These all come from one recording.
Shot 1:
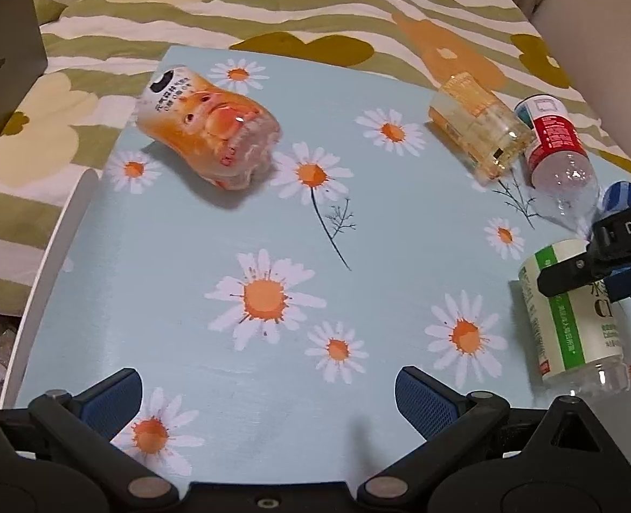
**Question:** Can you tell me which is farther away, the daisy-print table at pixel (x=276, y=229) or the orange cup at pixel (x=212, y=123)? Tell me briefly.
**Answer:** The daisy-print table is further.

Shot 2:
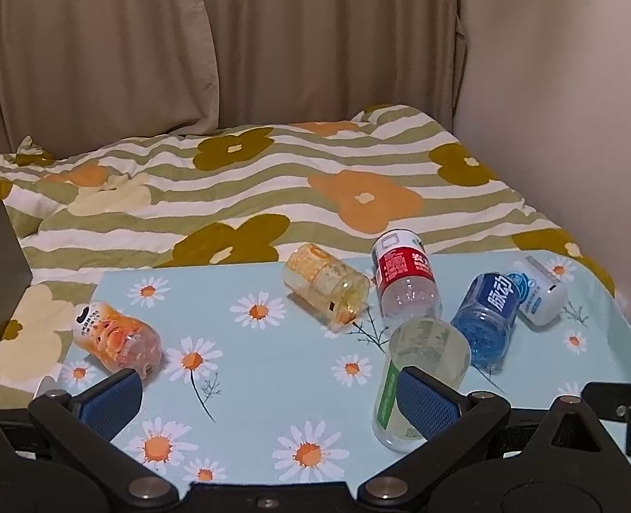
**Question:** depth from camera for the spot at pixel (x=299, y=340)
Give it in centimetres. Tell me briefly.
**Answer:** 41.1 centimeters, roughly.

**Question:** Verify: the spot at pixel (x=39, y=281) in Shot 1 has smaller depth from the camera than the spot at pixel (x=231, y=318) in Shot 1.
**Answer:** yes

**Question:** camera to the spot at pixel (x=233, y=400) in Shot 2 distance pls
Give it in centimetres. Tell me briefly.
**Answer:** Roughly 34.9 centimeters from the viewpoint.

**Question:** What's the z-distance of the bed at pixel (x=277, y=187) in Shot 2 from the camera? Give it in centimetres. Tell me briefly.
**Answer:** Somewhere near 96.6 centimeters.

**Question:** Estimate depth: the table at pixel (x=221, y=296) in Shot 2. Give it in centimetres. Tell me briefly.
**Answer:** Approximately 46.0 centimeters.

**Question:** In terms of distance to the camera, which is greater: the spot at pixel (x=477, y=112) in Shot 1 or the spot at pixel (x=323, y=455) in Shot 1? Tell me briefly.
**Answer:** The spot at pixel (x=477, y=112) in Shot 1 lies farther out.

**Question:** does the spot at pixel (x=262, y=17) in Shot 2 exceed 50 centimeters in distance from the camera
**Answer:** yes

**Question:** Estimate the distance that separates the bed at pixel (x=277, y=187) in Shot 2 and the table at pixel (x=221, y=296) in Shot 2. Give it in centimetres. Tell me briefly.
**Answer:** Best guess: 54.9 centimeters.

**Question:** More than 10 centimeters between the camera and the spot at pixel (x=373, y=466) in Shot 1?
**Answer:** yes

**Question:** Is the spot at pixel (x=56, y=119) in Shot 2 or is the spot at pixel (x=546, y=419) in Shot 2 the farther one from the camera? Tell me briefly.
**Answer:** The spot at pixel (x=56, y=119) in Shot 2.

